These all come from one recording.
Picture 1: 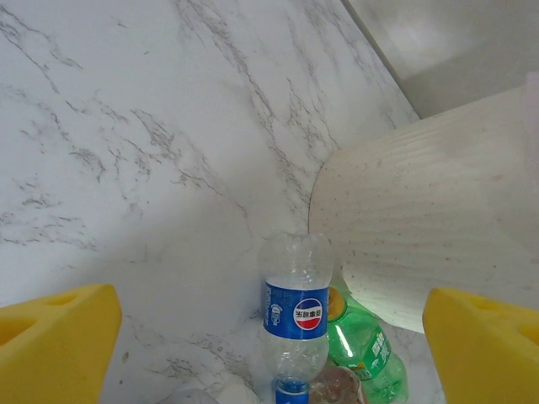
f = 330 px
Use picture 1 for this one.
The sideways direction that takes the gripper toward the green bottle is right.
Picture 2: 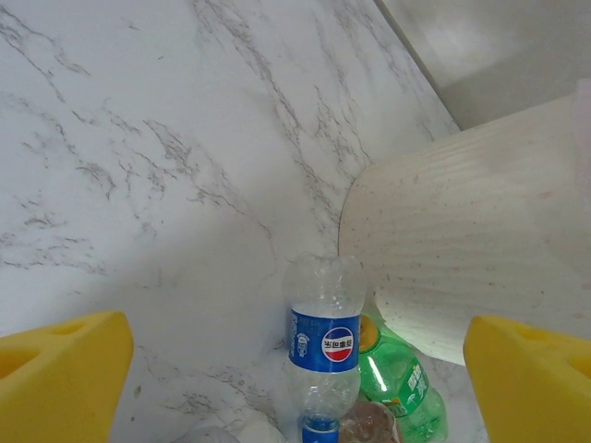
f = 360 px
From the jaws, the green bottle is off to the right as seen in the photo.
